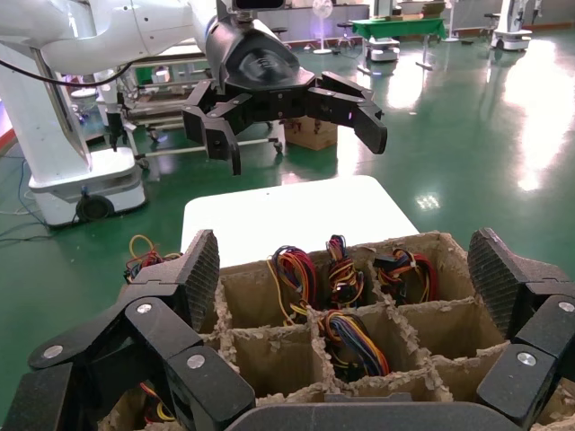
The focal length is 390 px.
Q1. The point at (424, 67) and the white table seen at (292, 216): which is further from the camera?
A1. The point at (424, 67).

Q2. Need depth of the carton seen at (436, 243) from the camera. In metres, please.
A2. 0.489 metres from the camera.

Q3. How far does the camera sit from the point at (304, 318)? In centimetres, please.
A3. Roughly 44.7 centimetres.

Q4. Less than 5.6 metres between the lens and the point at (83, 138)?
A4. Yes.

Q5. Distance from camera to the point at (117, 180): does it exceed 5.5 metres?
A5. No.

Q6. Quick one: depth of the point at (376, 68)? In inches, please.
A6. It's about 196.6 inches away.

